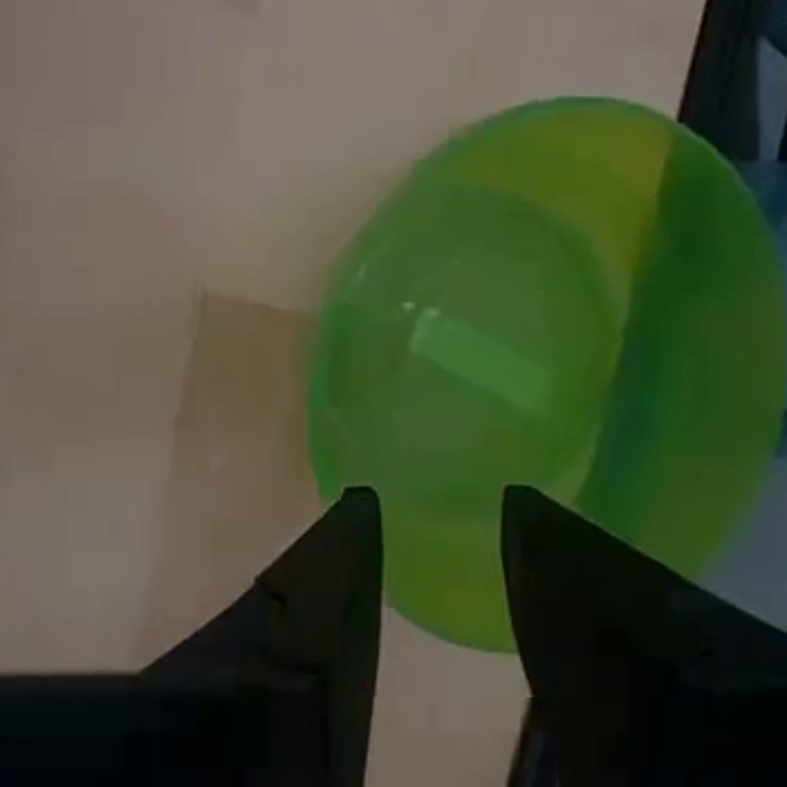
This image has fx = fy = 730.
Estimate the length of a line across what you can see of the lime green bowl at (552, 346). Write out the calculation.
Real span ≈ 12.2 cm
Edges: (312, 456), (778, 274)
Apparent span = √((778 − 312)² + (456 − 274)²) = 500 px
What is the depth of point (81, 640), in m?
0.18
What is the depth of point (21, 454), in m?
0.16
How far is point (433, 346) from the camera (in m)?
0.19
